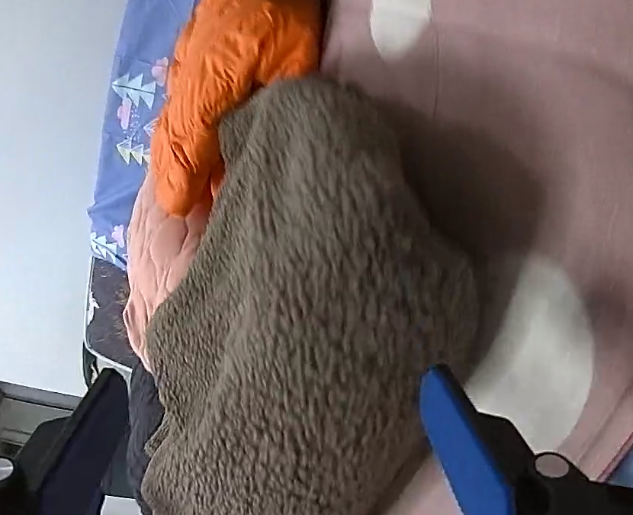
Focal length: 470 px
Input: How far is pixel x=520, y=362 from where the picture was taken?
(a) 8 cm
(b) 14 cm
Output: (b)
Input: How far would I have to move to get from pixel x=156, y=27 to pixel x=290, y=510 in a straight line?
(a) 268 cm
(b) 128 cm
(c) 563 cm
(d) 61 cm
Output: (b)
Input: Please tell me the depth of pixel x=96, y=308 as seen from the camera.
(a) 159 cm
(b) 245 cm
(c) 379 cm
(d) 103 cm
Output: (a)
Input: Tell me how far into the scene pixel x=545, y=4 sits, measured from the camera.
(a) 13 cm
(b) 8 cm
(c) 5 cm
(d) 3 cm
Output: (a)
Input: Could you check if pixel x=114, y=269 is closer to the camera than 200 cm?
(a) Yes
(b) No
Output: (a)
